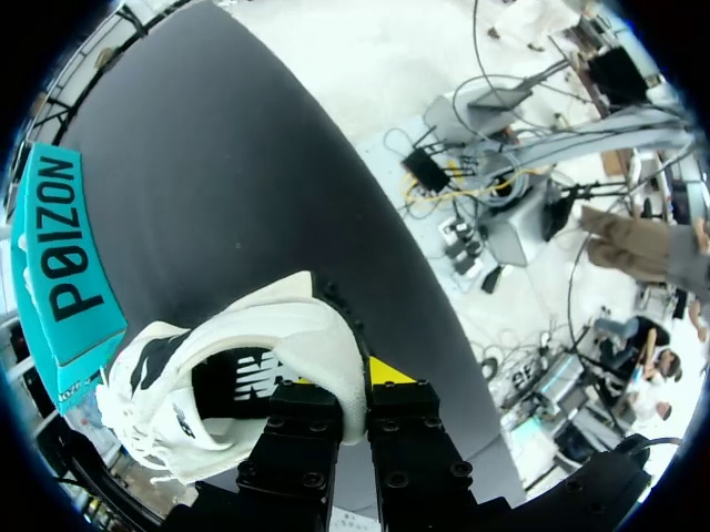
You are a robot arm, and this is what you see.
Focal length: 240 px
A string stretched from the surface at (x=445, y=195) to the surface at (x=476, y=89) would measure 50 cm.
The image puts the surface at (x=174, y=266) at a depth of 22 cm.
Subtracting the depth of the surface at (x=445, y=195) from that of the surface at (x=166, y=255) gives -67 cm.
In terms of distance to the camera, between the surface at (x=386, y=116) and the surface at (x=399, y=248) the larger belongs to the surface at (x=386, y=116).
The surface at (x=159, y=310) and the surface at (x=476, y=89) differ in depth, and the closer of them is the surface at (x=159, y=310).
